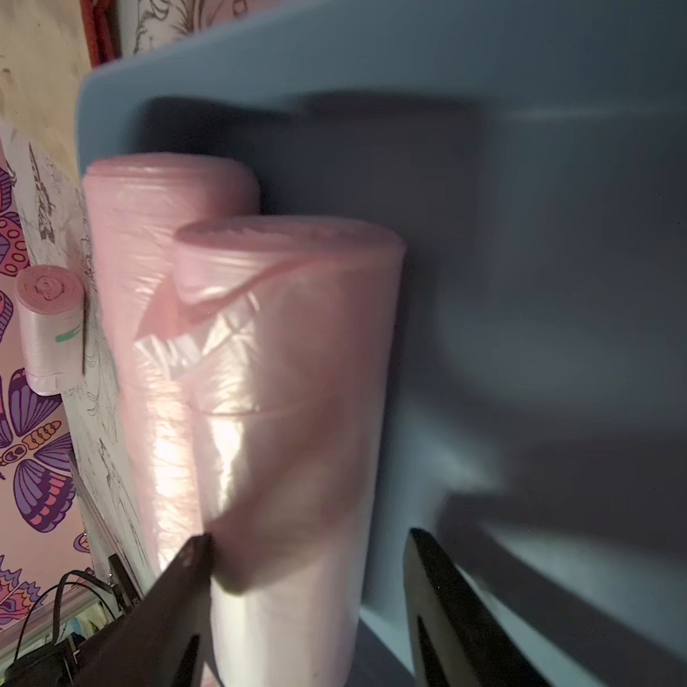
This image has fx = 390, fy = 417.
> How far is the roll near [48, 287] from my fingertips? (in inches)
11.9 inches.
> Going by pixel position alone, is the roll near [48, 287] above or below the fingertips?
Above.
